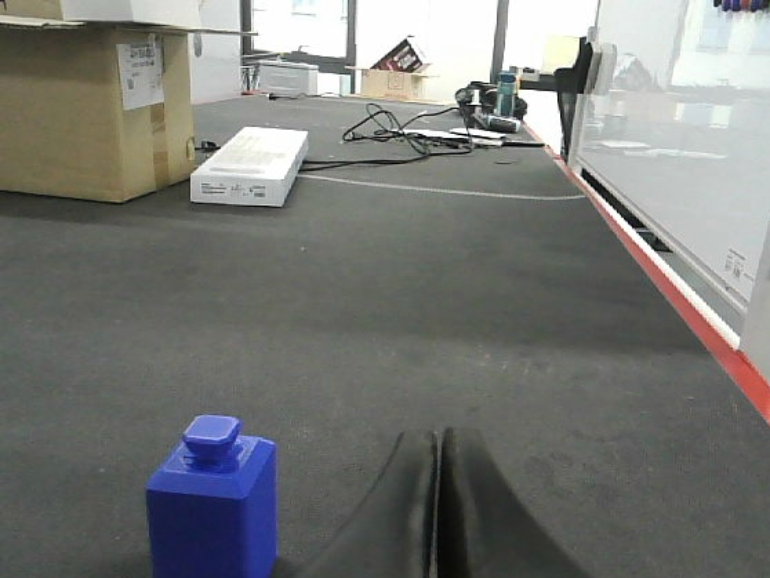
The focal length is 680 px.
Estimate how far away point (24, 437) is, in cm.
44.3
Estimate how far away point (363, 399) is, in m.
0.52
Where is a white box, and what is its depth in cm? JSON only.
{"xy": [253, 171], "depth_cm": 109.5}
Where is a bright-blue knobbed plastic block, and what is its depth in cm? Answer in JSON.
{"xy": [213, 489], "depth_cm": 29.5}
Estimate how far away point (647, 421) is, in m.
0.53
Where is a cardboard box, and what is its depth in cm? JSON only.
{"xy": [97, 127], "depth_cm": 97.2}
